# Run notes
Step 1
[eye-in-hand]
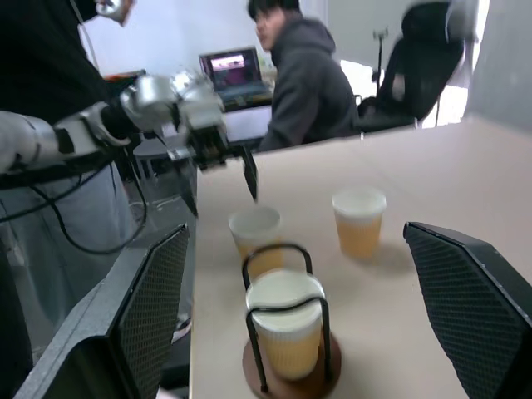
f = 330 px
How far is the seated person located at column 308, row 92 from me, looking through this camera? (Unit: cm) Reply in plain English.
Somewhere near 117.6 cm.
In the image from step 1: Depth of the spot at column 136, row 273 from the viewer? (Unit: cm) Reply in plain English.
7.0 cm from the camera.
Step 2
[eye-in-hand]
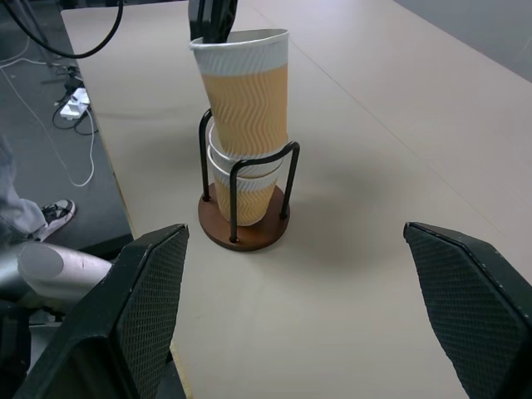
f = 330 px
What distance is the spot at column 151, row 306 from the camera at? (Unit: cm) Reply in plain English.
Depth: 7.1 cm.
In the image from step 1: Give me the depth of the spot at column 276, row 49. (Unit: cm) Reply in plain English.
Approximately 125.8 cm.
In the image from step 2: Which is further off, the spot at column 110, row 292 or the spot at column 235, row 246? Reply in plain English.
The spot at column 235, row 246 is the farther one.
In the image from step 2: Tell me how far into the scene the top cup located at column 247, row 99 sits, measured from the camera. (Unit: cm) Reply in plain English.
It's 23.3 cm away.
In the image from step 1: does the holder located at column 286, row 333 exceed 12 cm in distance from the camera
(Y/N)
Y
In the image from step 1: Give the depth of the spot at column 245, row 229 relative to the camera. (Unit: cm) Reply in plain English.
Approximately 45.6 cm.
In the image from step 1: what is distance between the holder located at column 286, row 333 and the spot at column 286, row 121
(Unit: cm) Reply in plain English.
That's roughly 102.1 cm.
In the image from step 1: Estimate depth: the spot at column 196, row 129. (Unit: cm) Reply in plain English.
38.9 cm or so.
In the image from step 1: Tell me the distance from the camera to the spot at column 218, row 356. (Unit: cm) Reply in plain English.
About 36.1 cm.
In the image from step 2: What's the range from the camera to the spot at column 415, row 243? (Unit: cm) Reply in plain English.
Around 9.8 cm.
